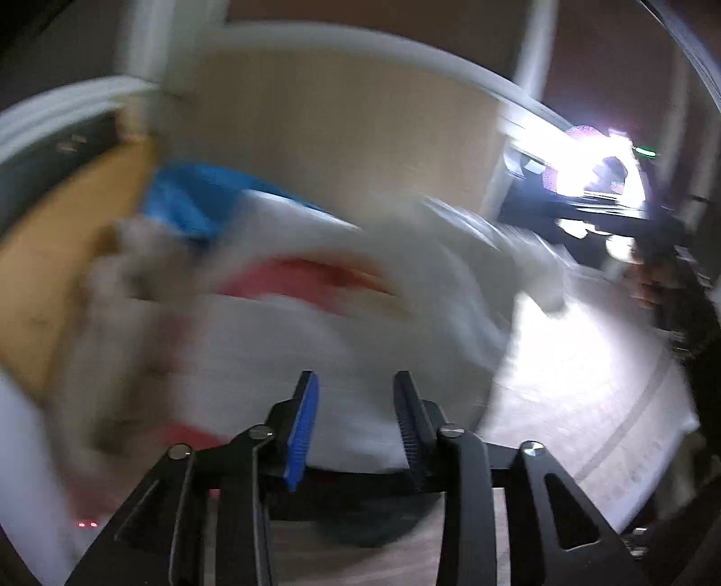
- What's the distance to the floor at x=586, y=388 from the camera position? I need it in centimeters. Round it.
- The floor at x=586, y=388 sits about 42 cm away.
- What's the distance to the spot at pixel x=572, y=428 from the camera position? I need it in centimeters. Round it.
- Roughly 36 cm.
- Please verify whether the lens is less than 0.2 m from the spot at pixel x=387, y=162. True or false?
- False.
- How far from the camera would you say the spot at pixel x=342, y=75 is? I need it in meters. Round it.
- I'd estimate 0.28 m.
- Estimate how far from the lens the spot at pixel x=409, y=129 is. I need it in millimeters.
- 364 mm.
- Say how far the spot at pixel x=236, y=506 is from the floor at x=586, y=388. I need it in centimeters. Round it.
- Straight line: 65 cm.
